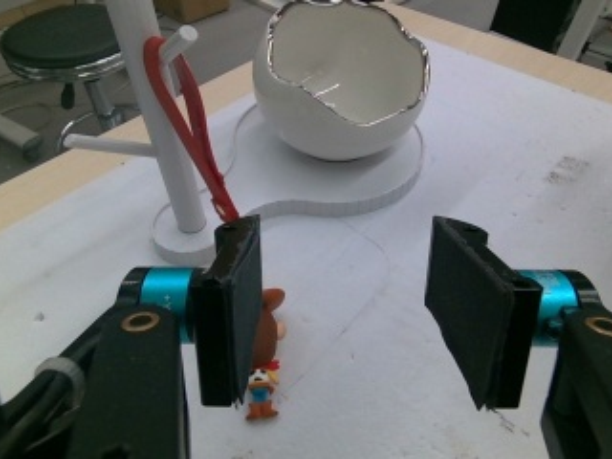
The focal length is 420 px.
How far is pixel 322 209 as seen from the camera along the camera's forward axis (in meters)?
0.316

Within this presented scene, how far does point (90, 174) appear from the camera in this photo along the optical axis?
0.371 m

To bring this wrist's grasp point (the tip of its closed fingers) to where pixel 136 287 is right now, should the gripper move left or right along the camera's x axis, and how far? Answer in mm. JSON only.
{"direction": "left", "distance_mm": 42}

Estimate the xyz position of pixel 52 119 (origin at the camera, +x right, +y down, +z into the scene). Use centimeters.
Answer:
(-92.0, -39.9, 149.9)

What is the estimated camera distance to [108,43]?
92.6cm

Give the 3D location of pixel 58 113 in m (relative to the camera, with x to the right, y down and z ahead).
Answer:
(-0.912, -0.426, 1.521)

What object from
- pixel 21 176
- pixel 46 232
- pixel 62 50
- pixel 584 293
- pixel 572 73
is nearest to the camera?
pixel 584 293

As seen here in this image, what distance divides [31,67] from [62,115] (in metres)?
0.680

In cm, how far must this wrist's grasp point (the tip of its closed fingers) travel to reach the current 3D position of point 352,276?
17.4

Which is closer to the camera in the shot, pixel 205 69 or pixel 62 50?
pixel 62 50

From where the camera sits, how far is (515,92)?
0.442m

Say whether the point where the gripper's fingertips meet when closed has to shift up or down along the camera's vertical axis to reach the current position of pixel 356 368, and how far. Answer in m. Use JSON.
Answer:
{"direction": "down", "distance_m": 0.073}

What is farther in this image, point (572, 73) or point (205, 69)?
point (205, 69)

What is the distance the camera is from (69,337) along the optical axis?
0.826 feet

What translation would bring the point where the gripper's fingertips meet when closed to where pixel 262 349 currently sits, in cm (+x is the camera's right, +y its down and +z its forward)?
(-3.3, 5.9, 11.6)

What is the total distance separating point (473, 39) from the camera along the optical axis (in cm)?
55.9

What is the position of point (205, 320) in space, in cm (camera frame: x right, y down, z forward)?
(-1.8, 1.6, 7.5)

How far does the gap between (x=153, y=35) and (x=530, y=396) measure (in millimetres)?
273

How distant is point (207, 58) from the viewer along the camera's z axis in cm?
180.1

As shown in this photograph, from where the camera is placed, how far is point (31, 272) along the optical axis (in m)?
0.283

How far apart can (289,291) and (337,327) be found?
0.040 metres

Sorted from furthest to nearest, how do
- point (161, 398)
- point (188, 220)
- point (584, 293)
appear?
point (188, 220), point (584, 293), point (161, 398)

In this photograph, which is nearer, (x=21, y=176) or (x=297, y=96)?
(x=297, y=96)

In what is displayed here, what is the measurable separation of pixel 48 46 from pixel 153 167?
2.594 feet

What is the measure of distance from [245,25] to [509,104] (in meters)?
1.869

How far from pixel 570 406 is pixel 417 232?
247 millimetres

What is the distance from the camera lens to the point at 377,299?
0.273 meters
